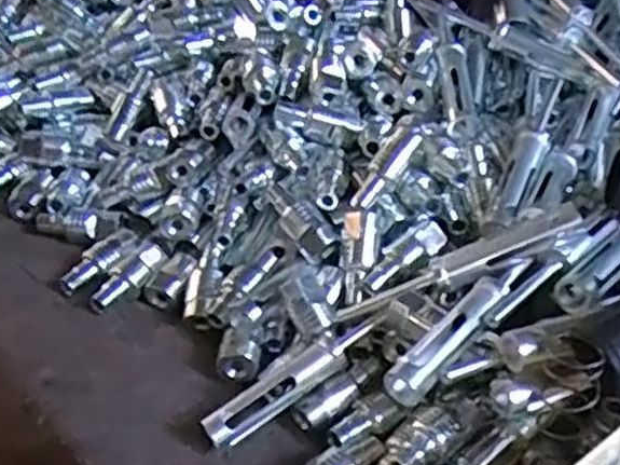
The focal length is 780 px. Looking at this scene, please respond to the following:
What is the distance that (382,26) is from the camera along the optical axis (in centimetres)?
52.9

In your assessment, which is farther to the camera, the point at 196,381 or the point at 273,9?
the point at 273,9

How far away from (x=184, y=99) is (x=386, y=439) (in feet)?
0.865

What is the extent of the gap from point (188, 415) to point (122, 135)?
0.215m

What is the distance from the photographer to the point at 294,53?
504 mm

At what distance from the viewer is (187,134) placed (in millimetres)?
503

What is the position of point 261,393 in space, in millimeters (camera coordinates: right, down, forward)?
(-24, 80, 386)

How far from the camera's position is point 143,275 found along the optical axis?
46.0cm

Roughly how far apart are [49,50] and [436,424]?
0.389m

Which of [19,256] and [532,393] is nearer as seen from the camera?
[532,393]

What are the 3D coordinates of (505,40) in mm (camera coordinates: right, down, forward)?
(127, -125, 504)

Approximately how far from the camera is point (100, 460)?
380 millimetres

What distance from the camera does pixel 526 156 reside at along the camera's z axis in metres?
0.427

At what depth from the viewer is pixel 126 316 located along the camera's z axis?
446 mm

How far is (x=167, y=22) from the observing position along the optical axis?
0.553 m

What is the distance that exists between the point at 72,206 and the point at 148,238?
59mm

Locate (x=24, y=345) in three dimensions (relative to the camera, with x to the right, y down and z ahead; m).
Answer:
(-0.161, 0.064, 0.443)

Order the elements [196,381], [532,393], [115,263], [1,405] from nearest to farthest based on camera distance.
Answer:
[532,393] → [196,381] → [115,263] → [1,405]

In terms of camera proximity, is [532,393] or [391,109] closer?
[532,393]

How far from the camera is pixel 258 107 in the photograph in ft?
1.591

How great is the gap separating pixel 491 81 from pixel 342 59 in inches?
4.51

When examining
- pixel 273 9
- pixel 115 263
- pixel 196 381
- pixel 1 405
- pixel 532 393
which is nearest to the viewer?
pixel 532 393

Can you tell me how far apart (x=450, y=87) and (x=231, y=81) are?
0.467 feet
